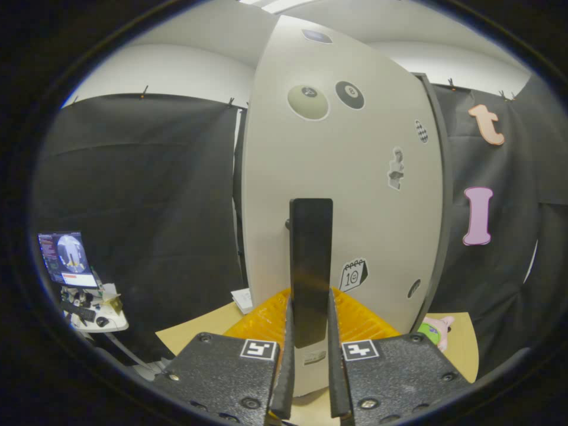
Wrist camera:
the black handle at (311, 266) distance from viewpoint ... 13 cm
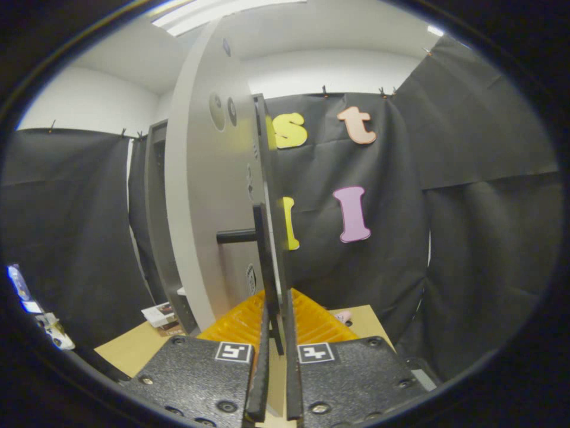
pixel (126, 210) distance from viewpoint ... 100 cm
